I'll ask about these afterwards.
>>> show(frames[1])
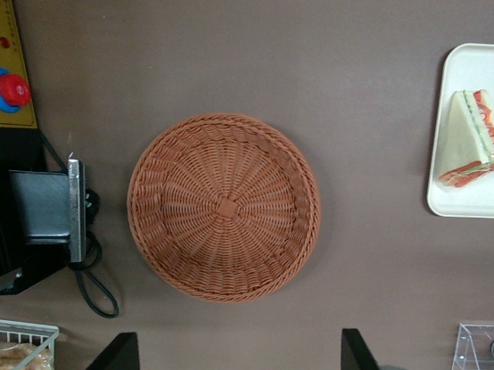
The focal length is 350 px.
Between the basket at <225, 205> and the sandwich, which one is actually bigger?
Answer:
the basket
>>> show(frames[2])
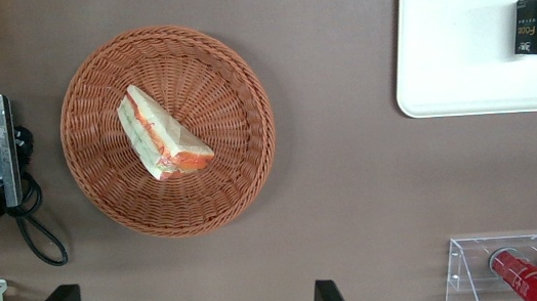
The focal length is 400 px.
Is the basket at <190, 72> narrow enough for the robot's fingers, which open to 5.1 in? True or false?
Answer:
false
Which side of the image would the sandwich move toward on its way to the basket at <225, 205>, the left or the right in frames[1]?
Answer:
left
